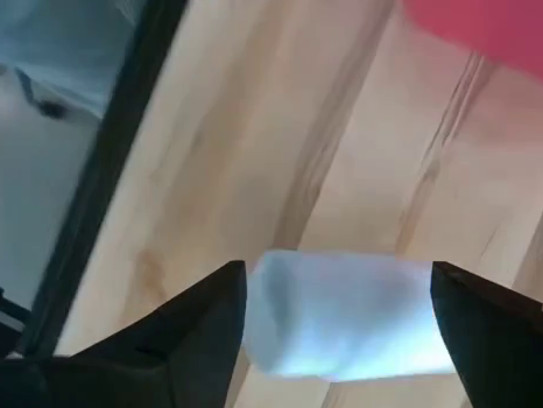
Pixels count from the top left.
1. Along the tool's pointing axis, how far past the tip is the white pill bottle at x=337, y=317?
1.0 cm
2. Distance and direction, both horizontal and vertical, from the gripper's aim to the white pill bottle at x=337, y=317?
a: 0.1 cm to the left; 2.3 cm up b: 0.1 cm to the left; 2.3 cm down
b
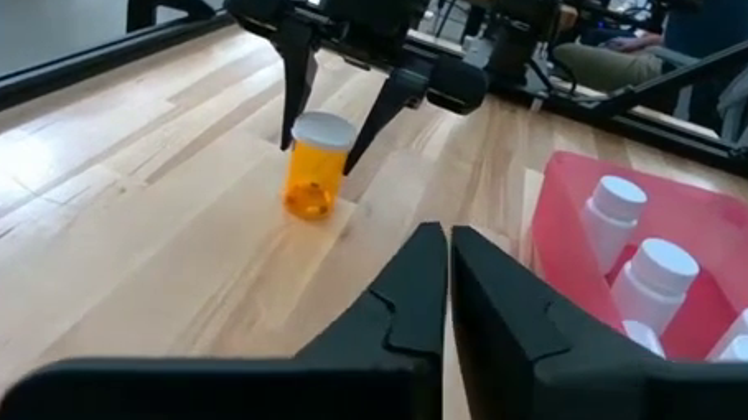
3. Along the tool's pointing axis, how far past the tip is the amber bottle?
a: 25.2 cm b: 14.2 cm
a
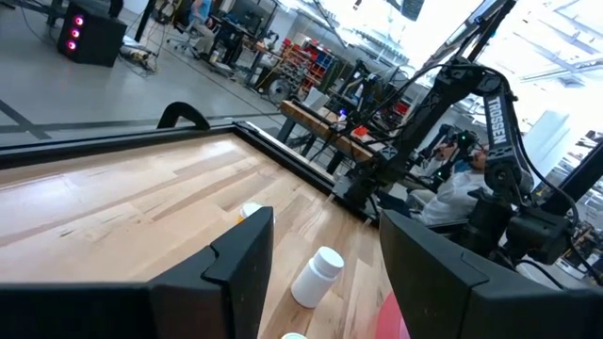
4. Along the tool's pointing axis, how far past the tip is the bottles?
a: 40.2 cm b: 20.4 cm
b
